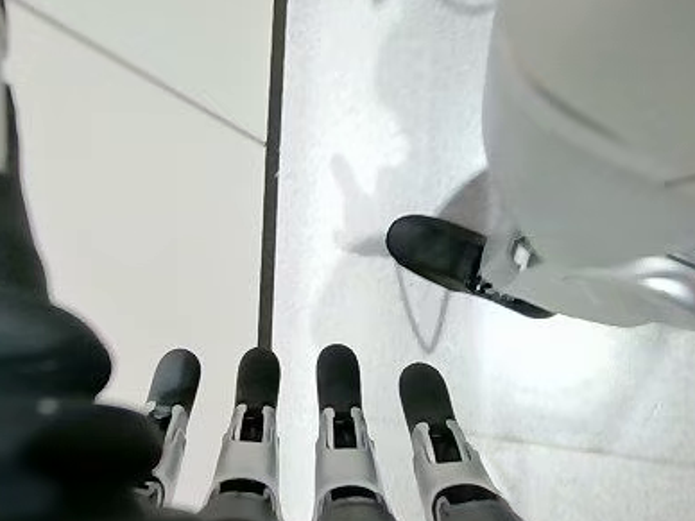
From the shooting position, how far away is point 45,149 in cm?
29.0

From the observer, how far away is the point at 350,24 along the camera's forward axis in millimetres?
633

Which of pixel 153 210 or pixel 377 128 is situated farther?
pixel 377 128

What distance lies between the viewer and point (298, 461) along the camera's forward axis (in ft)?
2.057

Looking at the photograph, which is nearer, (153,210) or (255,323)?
(153,210)

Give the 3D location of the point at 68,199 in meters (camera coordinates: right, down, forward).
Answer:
(-0.161, -0.035, 0.310)

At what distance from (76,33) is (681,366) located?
0.576 m

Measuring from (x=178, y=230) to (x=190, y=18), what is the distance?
16.4cm

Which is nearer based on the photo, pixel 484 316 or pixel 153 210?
pixel 153 210

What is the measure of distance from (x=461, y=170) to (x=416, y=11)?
18.1 centimetres

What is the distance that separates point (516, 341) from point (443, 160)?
0.200m

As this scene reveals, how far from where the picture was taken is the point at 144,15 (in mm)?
368

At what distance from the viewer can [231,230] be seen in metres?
0.513

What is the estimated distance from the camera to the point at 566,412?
0.586m

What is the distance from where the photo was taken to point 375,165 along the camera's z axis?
0.624 meters

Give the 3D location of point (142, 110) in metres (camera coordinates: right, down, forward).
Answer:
(-0.141, -0.103, 0.372)

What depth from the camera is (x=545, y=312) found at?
578mm

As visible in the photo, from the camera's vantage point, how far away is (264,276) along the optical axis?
1.972 ft

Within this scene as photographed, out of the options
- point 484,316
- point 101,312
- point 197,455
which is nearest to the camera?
point 101,312

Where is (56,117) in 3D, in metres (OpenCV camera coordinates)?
(-0.161, -0.079, 0.297)

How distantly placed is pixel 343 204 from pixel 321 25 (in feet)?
0.673

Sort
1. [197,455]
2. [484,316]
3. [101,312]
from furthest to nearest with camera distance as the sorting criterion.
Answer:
[484,316]
[197,455]
[101,312]

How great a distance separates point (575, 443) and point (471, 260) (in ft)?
0.671
